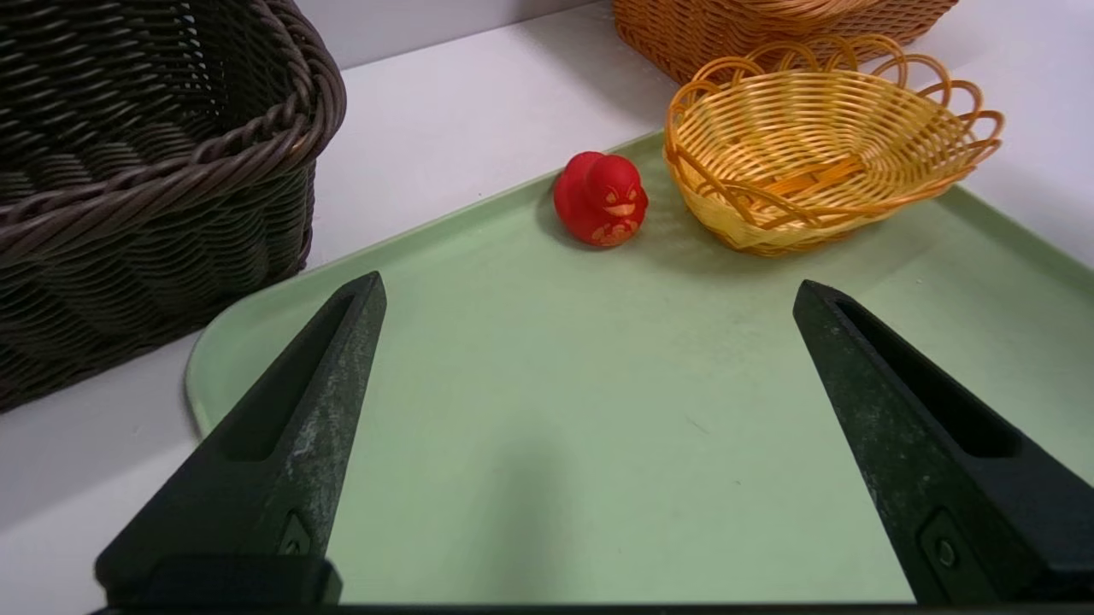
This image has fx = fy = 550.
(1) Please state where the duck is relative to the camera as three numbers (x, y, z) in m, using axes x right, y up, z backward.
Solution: (0.026, 0.052, -0.255)
